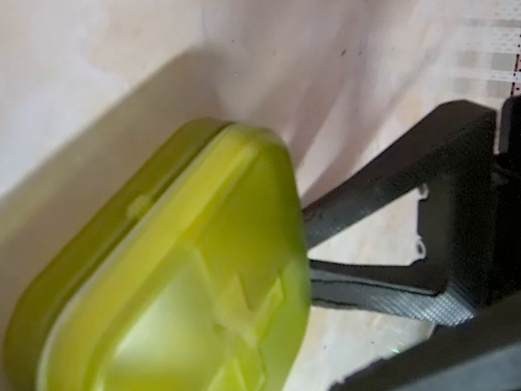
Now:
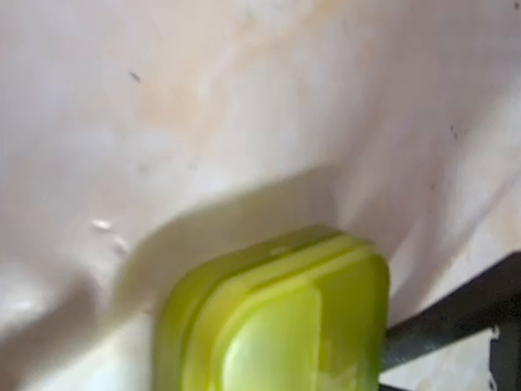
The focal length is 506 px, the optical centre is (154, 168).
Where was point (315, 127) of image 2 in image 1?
out of view
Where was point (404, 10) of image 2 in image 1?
out of view
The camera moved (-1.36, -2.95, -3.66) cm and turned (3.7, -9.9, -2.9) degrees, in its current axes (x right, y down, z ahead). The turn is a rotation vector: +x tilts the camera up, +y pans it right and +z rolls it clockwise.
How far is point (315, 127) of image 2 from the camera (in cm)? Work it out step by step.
Match in image 1: out of view, so can't triangulate
Estimated depth ≈ 13.6 cm
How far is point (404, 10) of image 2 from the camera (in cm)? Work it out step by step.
Match in image 1: out of view, so can't triangulate
Estimated depth ≈ 15.4 cm
